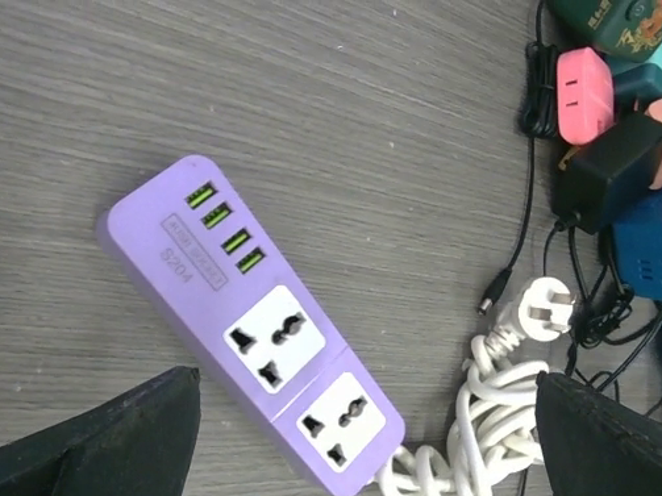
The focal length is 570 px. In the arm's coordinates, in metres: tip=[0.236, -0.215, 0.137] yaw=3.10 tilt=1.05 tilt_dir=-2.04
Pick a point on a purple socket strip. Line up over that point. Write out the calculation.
Purple socket strip: pixel (188, 242)
Spot straight below the gripper: (230, 371)
Gap right in the picture ≈ -0.018 m
Gap up in the picture ≈ 0.049 m
Picture right, in the arm's axes = (cos(yaw), sin(yaw)) = (cos(3.10), sin(3.10)) = (-0.999, 0.042)
Picture up, in the arm's axes = (-sin(yaw), cos(yaw)) = (-0.042, -0.999)
Move = gap right × picture right + gap up × picture up = -0.018 × (-0.999, 0.042) + 0.049 × (-0.042, -0.999) = (0.016, -0.050) m
Target = tip + move = (0.236, -0.215) + (0.016, -0.050) = (0.252, -0.265) m
Length of the move = √(0.016² + (-0.050)²) = 0.052 m
Lined up to begin with (within 0.02 m)? 0.052 ≥ 0.02, so no
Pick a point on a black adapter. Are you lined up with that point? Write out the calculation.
Black adapter: pixel (603, 176)
Spot straight below the gripper: (230, 371)
Gap right in the picture ≈ 0.212 m
Gap up in the picture ≈ 0.108 m
Picture right, in the arm's axes = (cos(yaw), sin(yaw)) = (cos(3.10), sin(3.10)) = (-0.999, 0.042)
Picture up, in the arm's axes = (-sin(yaw), cos(yaw)) = (-0.042, -0.999)
Move = gap right × picture right + gap up × picture up = 0.212 × (-0.999, 0.042) + 0.108 × (-0.042, -0.999) = (-0.216, -0.099) m
Target = tip + move = (0.236, -0.215) + (-0.216, -0.099) = (0.020, -0.314) m
Length of the move = √((-0.216)² + (-0.099)²) = 0.238 m
Lined up (within 0.02 m)? 0.238 ≥ 0.02, so no
